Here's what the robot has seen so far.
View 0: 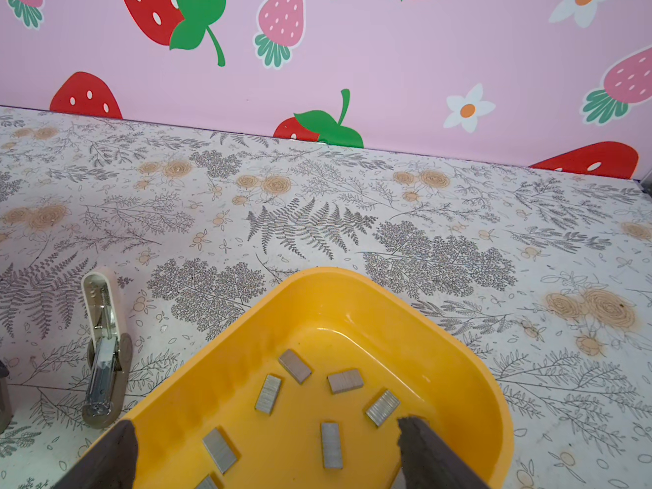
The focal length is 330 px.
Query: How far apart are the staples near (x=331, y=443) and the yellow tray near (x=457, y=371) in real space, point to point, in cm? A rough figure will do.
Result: The estimated distance from the yellow tray near (x=457, y=371) to the staples near (x=331, y=443) is 10 cm.
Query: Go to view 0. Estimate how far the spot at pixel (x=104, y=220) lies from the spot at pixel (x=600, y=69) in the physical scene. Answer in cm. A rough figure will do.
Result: In the real scene, the spot at pixel (x=600, y=69) and the spot at pixel (x=104, y=220) are separated by 64 cm, point to point.
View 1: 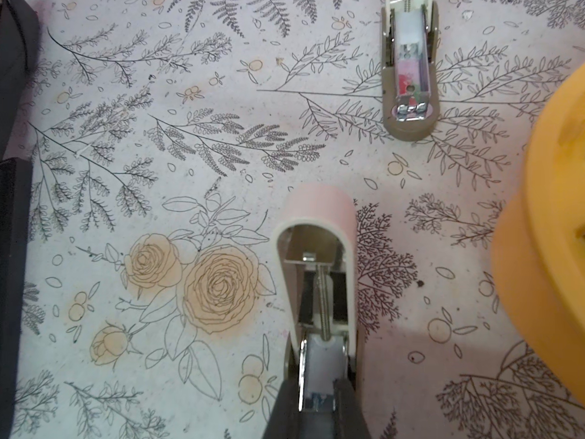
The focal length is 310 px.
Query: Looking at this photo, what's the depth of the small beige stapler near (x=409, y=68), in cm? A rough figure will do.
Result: The z-distance from the camera to the small beige stapler near (x=409, y=68) is 15 cm.
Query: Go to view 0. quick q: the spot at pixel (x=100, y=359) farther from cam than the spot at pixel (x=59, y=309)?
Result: No
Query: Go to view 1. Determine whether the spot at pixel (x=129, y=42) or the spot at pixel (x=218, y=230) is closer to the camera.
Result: Between the spot at pixel (x=129, y=42) and the spot at pixel (x=218, y=230), the one closer to the camera is the spot at pixel (x=218, y=230).
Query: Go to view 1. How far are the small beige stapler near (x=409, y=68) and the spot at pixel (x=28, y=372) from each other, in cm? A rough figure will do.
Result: The distance of the small beige stapler near (x=409, y=68) from the spot at pixel (x=28, y=372) is about 23 cm.
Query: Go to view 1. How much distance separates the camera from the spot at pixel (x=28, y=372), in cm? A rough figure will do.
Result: Looking through the camera, the spot at pixel (x=28, y=372) is about 16 cm away.
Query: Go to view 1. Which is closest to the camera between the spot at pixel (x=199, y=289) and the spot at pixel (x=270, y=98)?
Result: Looking at the spot at pixel (x=199, y=289) and the spot at pixel (x=270, y=98), what sits nearer the lens is the spot at pixel (x=199, y=289).
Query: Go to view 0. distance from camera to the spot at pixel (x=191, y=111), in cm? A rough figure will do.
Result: The range from the camera to the spot at pixel (x=191, y=111) is 55 cm.
